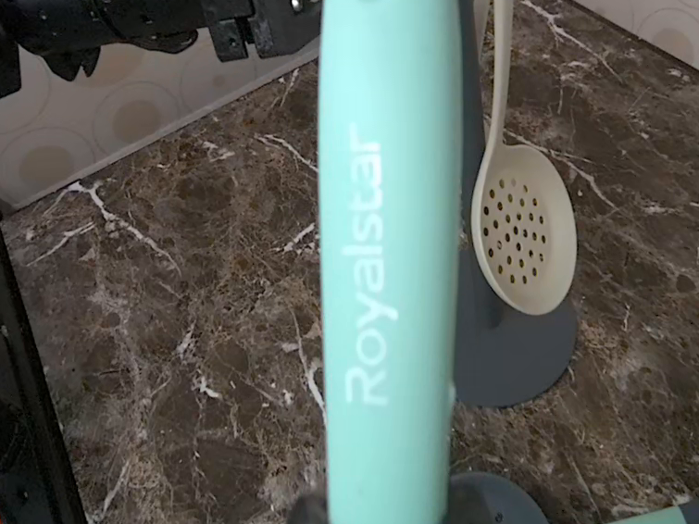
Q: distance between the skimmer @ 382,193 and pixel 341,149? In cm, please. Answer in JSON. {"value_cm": 0.8}
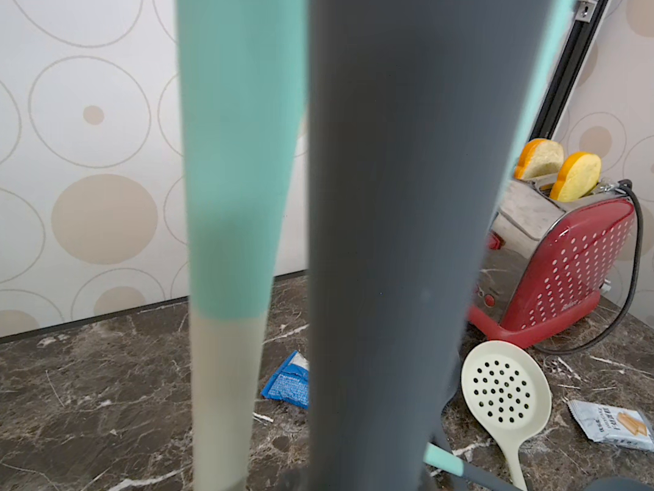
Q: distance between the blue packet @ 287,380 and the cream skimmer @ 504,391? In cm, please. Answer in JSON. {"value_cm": 24.8}
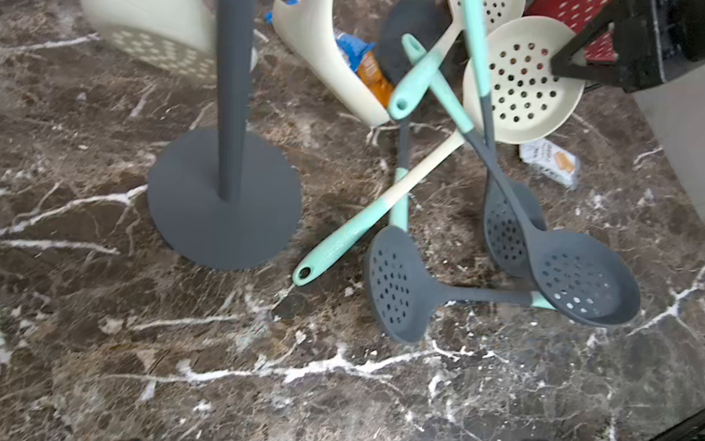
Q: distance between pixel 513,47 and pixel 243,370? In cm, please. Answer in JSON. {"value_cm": 36.3}
